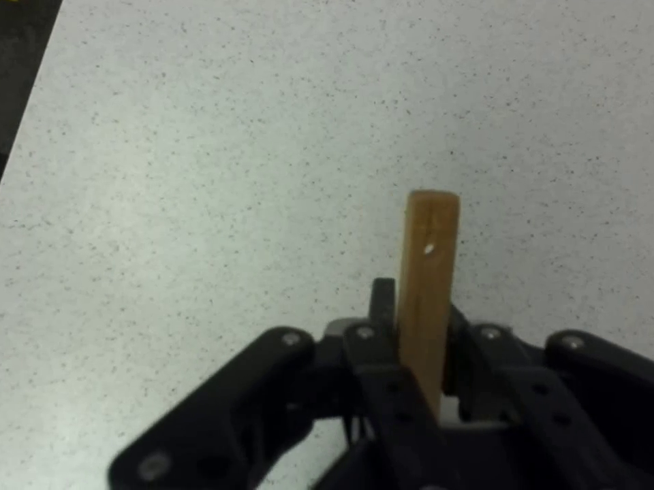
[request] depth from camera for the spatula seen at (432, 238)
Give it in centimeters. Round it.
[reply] It's roughly 13cm from the lens.
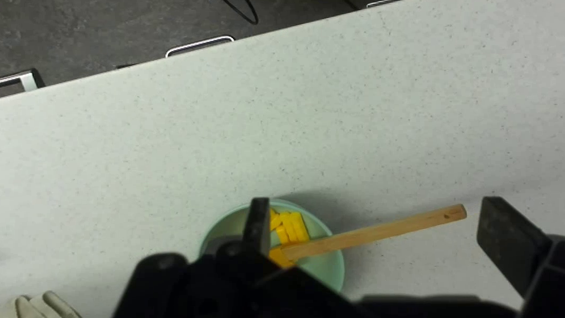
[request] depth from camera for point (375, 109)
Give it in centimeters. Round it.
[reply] It's roughly 46cm from the lens.
